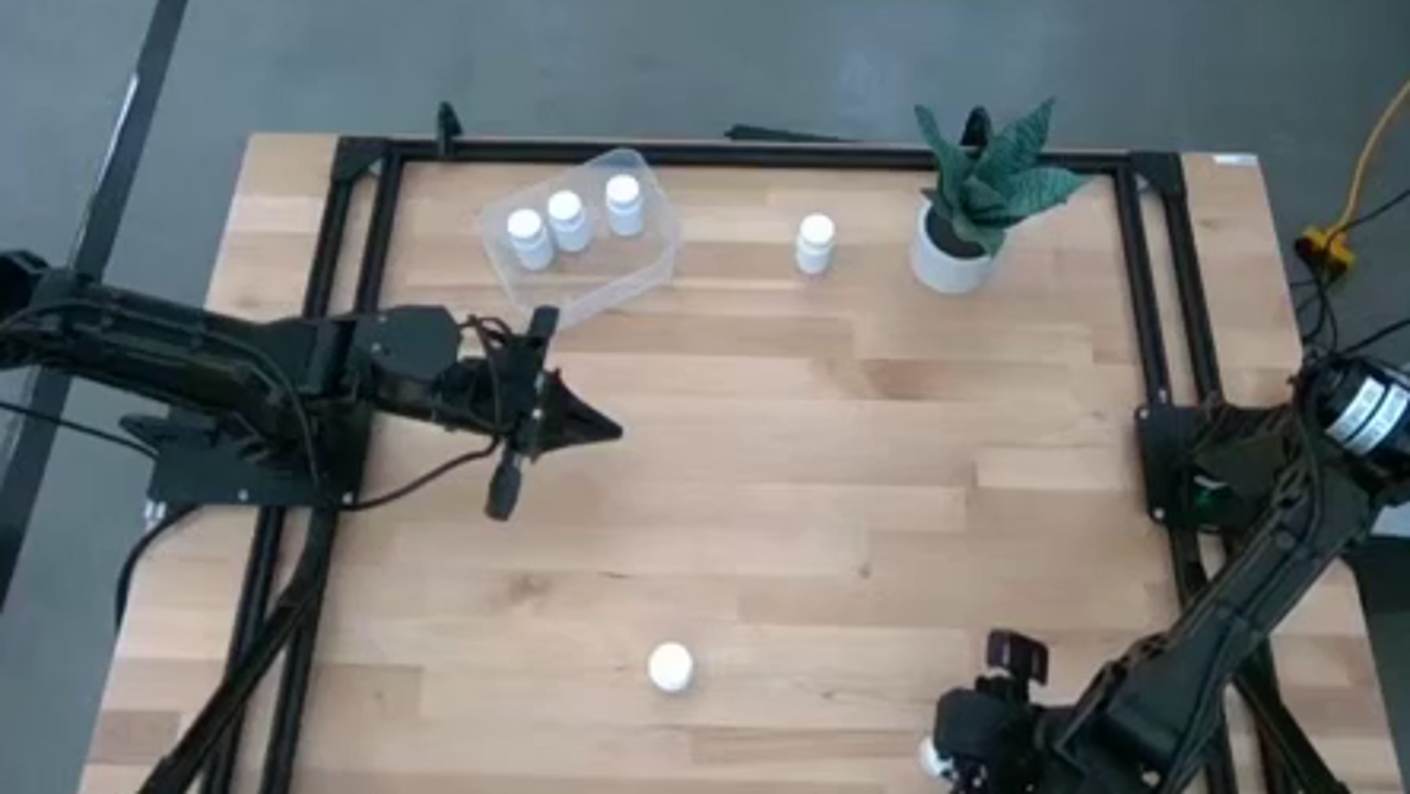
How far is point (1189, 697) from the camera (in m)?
0.657
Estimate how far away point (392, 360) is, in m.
0.745
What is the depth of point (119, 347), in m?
0.753
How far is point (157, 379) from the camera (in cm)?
84.0
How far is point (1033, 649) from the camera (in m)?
0.850
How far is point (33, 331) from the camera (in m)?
0.719
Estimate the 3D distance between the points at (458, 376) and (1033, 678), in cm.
53.7
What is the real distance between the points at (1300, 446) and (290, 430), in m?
0.809
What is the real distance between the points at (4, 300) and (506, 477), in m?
0.394
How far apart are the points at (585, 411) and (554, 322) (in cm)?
8.1
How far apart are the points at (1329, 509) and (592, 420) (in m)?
0.551
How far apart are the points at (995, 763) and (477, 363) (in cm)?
51.3
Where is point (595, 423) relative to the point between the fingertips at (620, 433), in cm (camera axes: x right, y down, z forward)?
-2.1, -0.9, -0.5
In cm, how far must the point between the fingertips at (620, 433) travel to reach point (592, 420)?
2.8
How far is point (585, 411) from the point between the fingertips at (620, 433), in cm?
3.8
